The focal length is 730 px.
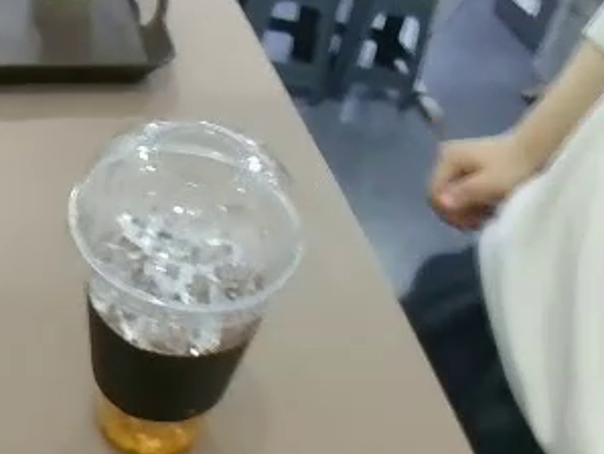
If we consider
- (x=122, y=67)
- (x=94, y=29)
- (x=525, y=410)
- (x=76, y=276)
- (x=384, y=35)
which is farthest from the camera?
(x=384, y=35)

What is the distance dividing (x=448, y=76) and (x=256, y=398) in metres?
2.483

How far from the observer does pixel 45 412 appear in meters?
0.358

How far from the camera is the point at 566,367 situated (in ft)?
1.502

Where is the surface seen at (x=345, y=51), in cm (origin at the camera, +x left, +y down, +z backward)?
(-14.6, -56.2, -231.4)

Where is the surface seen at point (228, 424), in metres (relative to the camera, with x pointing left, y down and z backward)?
(0.039, 0.106, -0.383)

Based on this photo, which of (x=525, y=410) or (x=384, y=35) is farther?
(x=384, y=35)

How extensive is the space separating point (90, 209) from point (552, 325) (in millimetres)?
342

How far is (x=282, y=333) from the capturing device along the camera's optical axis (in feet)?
1.448

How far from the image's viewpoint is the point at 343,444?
392mm

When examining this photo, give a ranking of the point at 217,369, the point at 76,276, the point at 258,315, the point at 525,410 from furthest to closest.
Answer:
the point at 525,410
the point at 76,276
the point at 217,369
the point at 258,315

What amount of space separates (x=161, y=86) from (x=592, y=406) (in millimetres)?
423

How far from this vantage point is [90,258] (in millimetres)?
249

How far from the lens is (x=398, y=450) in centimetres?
39.8

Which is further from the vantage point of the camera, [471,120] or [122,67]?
[471,120]

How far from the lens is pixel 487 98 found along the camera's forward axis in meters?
2.672

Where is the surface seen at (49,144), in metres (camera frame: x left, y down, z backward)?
(0.185, -0.062, -0.519)

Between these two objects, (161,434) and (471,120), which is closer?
(161,434)

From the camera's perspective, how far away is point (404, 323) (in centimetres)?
47.5

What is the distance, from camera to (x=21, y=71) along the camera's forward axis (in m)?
0.552

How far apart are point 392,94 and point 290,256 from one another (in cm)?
229.1

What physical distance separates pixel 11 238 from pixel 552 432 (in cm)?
38.4

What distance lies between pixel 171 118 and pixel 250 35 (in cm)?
17.8
